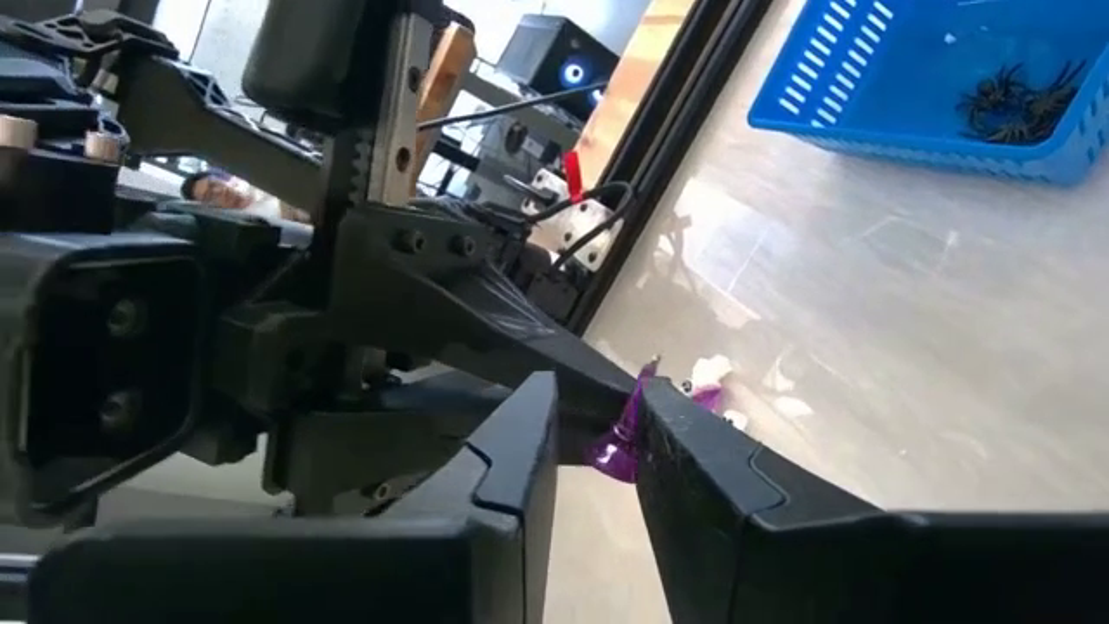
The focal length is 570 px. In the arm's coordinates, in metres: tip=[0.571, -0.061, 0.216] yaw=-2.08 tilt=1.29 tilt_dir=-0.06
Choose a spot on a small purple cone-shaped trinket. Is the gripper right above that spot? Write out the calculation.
Small purple cone-shaped trinket: pixel (614, 453)
Spot straight below the gripper: (1064, 563)
Gap right in the image ~ -0.014 m
Gap up in the image ~ -0.002 m
Image right, in the arm's axes = (cos(yaw), sin(yaw)) = (cos(-2.08), sin(-2.08)) = (-0.487, -0.873)
Image up, in the arm's axes = (-sin(yaw), cos(yaw)) = (0.873, -0.487)
Move = gap right * image right + gap up * image up = -0.014 * (-0.487, -0.873) + (-0.002) * (0.873, -0.487) = (0.005, 0.013) m
Target = tip + move = (0.571, -0.061) + (0.005, 0.013) = (0.576, -0.048) m
Distance to move = sqrt(0.005**2 + 0.013**2) = 0.014 m
Lined up (within 0.02 m)? 0.014 < 0.02, so yes
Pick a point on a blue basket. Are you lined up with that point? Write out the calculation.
Blue basket: pixel (879, 63)
Spot straight below the gripper: (1064, 563)
Gap right in the image ~ 0.046 m, ignoring height (the point only appears left of the landing spot because of the viewpoint)
Gap up in the image ~ 0.255 m
Image right, in the arm's axes = (cos(yaw), sin(yaw)) = (cos(-2.08), sin(-2.08)) = (-0.487, -0.873)
Image up, in the arm's axes = (-sin(yaw), cos(yaw)) = (0.873, -0.487)
Move = gap right * image right + gap up * image up = 0.046 * (-0.487, -0.873) + 0.255 * (0.873, -0.487) = (0.200, -0.164) m
Target = tip + move = (0.571, -0.061) + (0.200, -0.164) = (0.771, -0.225) m
Distance to move = sqrt(0.200**2 + (-0.164)**2) = 0.259 m
Lined up (within 0.02 m)? 0.259 >= 0.02, so no
